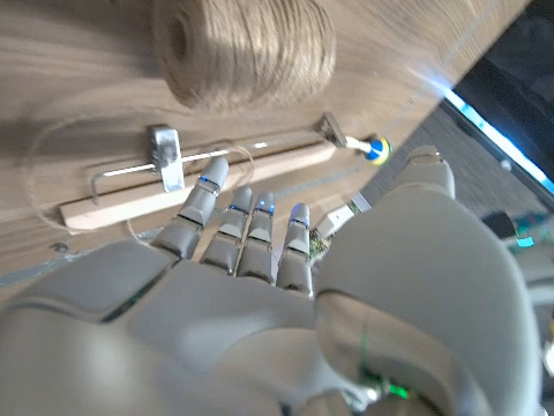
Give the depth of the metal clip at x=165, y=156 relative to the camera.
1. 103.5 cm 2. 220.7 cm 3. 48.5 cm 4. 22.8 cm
4
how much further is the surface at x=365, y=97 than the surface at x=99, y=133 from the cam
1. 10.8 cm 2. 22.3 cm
2
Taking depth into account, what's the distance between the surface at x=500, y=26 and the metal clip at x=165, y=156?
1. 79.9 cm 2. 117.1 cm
1
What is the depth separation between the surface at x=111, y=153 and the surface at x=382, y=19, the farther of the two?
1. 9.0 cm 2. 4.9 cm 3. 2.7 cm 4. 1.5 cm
1
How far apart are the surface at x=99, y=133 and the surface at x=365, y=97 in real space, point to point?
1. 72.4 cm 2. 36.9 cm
2
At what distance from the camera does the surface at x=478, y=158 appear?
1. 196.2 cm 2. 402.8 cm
1
